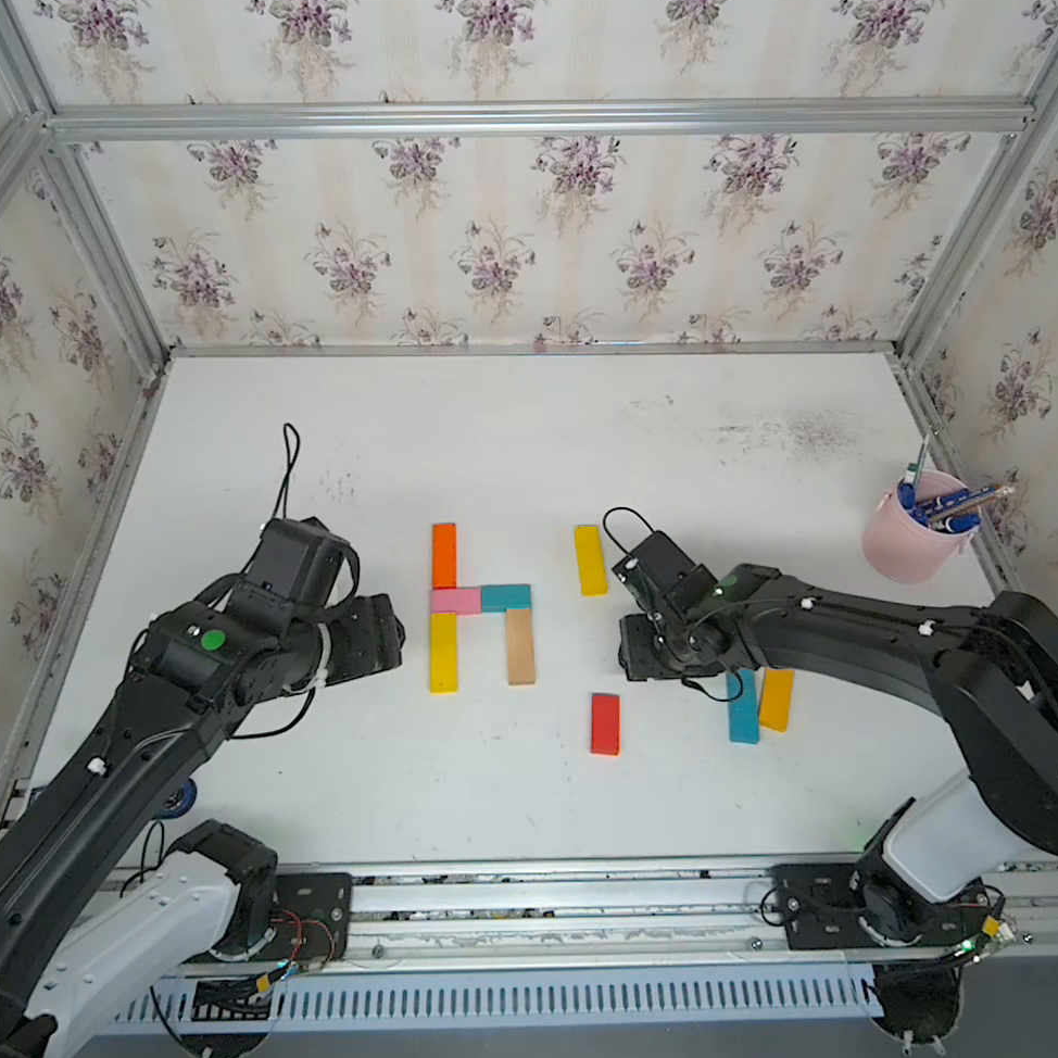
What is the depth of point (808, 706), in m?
0.87
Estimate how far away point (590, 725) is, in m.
0.86
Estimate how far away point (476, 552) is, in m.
1.00
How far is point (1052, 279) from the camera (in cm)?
98.7
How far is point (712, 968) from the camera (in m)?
0.73
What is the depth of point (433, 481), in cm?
107.7
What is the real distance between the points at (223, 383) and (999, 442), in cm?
112.5
